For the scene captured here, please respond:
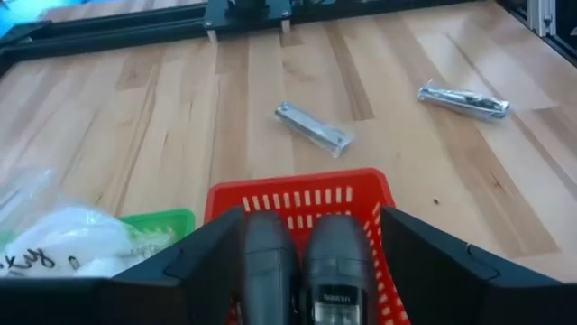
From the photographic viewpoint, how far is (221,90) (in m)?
0.350

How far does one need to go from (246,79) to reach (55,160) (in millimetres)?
224

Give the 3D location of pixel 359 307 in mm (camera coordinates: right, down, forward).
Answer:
(37, 76, 156)

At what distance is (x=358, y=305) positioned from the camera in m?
0.156

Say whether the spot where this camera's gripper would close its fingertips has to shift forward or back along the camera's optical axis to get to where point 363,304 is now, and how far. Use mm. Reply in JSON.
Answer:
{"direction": "forward", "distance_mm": 48}

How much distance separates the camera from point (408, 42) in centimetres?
37.6

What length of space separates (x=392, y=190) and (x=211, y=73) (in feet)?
0.874

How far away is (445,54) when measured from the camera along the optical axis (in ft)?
1.158

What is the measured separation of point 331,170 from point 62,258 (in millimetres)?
196

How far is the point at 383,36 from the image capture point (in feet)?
1.281

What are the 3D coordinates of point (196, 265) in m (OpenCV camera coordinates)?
(-0.020, 0.021, 0.062)

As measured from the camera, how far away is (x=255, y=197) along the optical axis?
19.6 cm

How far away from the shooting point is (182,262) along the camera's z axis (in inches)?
2.49

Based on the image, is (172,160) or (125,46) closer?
(172,160)

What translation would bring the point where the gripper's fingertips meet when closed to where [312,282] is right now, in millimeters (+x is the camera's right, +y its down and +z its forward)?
(2, 47, 56)

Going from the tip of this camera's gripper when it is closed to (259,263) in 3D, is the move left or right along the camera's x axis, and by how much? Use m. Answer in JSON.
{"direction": "left", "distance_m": 0.028}

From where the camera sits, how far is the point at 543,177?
23.7 centimetres

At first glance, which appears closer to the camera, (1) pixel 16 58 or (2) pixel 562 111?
(2) pixel 562 111

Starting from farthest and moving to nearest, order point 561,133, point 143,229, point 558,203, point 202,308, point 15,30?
point 15,30 > point 561,133 > point 558,203 > point 143,229 > point 202,308

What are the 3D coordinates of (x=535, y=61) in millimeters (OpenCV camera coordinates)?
(278, -117, 328)

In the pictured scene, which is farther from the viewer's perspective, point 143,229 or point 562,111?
point 562,111

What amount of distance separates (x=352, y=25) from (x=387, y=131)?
0.211 m

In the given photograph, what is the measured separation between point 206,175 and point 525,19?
0.450m

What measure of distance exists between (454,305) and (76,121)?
408 millimetres

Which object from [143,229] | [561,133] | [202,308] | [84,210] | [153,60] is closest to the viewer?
[202,308]

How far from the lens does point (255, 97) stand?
0.336m

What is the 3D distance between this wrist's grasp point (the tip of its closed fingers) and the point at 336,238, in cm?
7.3
